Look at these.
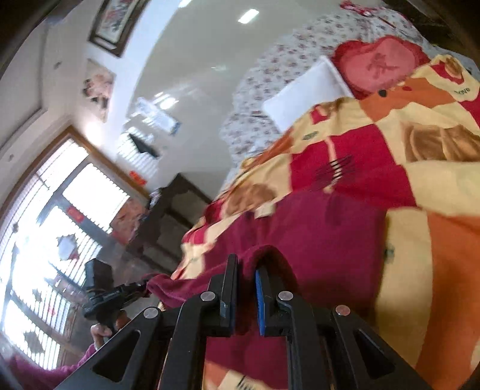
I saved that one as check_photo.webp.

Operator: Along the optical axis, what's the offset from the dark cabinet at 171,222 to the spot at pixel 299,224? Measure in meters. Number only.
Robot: -2.307
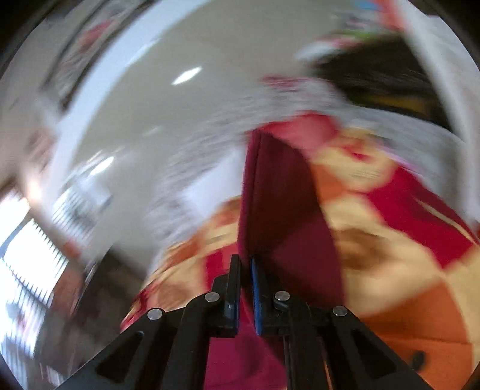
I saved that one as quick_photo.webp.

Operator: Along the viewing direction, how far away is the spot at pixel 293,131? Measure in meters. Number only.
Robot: 0.697
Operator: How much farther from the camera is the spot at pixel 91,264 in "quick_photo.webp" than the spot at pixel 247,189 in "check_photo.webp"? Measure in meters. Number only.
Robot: 1.094
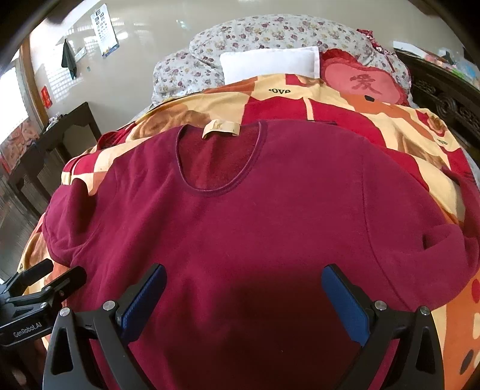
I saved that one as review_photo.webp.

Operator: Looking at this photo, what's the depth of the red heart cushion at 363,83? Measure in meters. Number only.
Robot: 0.456
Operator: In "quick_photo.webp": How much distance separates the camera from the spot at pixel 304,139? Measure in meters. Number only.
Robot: 0.658
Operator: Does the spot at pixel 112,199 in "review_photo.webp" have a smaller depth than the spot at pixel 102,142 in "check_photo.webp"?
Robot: yes
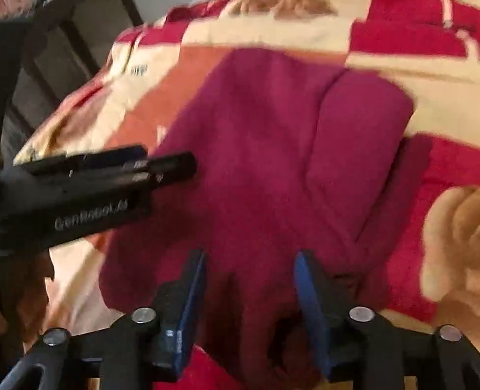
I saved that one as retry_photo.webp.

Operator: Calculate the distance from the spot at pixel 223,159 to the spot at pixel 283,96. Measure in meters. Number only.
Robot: 0.071
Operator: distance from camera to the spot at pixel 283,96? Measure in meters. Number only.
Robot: 0.225
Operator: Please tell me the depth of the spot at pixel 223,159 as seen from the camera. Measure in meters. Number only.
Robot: 0.204
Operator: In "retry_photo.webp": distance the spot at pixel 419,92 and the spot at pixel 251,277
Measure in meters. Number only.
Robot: 0.219
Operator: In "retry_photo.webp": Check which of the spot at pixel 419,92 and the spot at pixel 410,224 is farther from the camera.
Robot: spot at pixel 419,92
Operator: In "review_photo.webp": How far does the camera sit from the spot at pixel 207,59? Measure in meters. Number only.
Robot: 0.612
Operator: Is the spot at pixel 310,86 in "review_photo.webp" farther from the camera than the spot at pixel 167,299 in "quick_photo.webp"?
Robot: no
